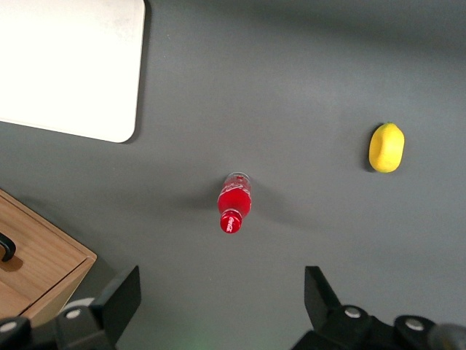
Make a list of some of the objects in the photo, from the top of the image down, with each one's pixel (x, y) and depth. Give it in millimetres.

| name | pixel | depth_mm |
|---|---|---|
| white rectangular board | [73, 67] | 508 |
| yellow lemon | [386, 144] | 462 |
| red soda bottle | [234, 198] | 413 |
| wooden drawer box | [46, 265] | 501 |

